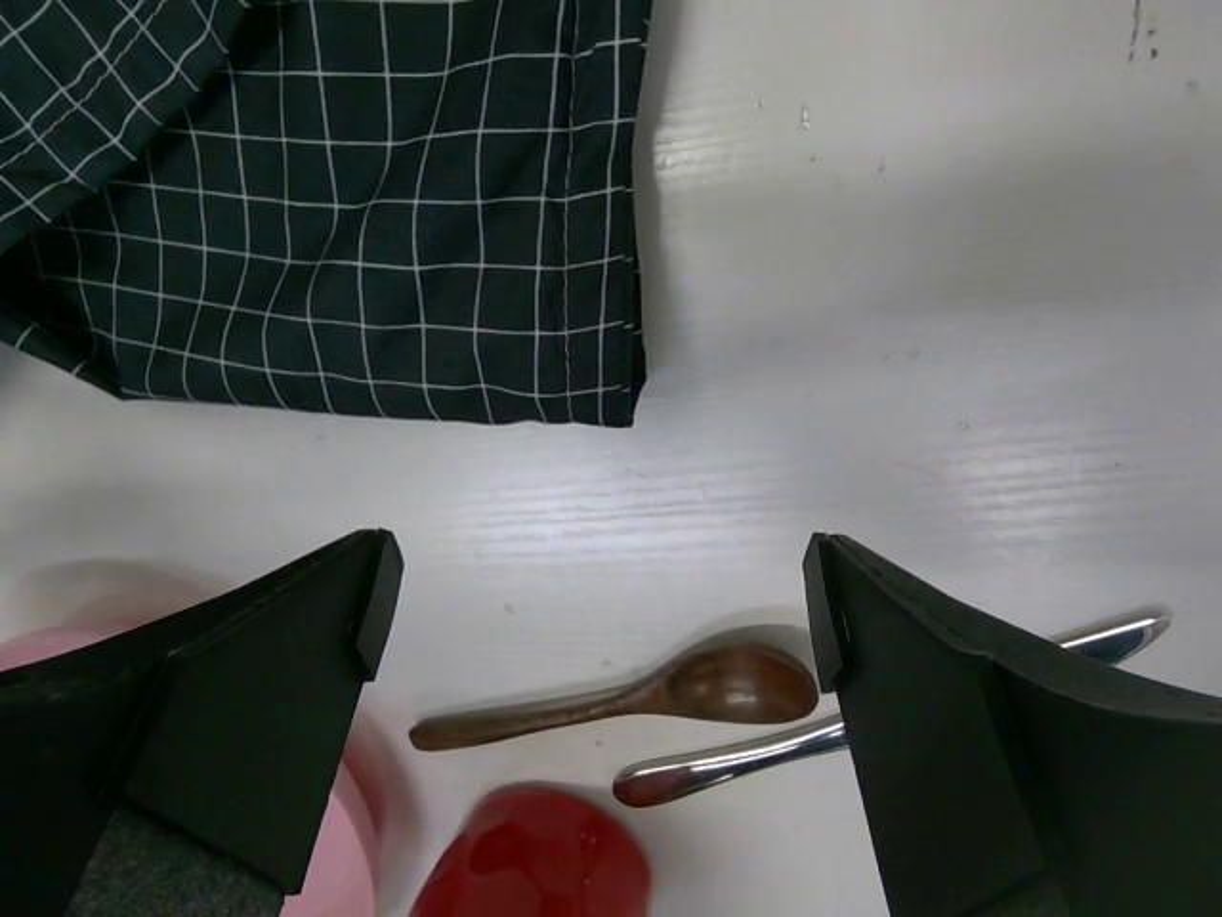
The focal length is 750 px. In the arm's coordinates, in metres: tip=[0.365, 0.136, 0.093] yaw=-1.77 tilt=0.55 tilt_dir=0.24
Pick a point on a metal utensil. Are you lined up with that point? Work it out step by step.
Metal utensil: at (764, 763)
Spot straight below the gripper: (676, 424)
Gap right in the picture ≈ 0.034 m
Gap up in the picture ≈ -0.122 m
Picture right, in the arm's axes = (cos(yaw), sin(yaw)) = (cos(-1.77), sin(-1.77)) = (-0.198, -0.980)
Picture up, in the arm's axes = (-sin(yaw), cos(yaw)) = (0.980, -0.198)
Move = gap right × picture right + gap up × picture up = 0.034 × (-0.198, -0.980) + (-0.122) × (0.980, -0.198) = (-0.126, -0.009) m
Target = tip + move = (0.365, 0.136) + (-0.126, -0.009) = (0.239, 0.127) m
Length of the move = √((-0.126)² + (-0.009)²) = 0.126 m
Lined up (within 0.02 m)? 0.126 ≥ 0.02, so no
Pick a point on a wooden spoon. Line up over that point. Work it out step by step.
Wooden spoon: at (631, 698)
Spot straight below the gripper: (676, 424)
Gap right in the picture ≈ -0.012 m
Gap up in the picture ≈ -0.098 m
Picture right, in the arm's axes = (cos(yaw), sin(yaw)) = (cos(-1.77), sin(-1.77)) = (-0.198, -0.980)
Picture up, in the arm's axes = (-sin(yaw), cos(yaw)) = (0.980, -0.198)
Move = gap right × picture right + gap up × picture up = -0.012 × (-0.198, -0.980) + (-0.098) × (0.980, -0.198) = (-0.094, 0.031) m
Target = tip + move = (0.365, 0.136) + (-0.094, 0.031) = (0.271, 0.167) m
Length of the move = √((-0.094)² + 0.031²) = 0.099 m
Lined up before the move (within 0.02 m)? 0.099 ≥ 0.02, so no
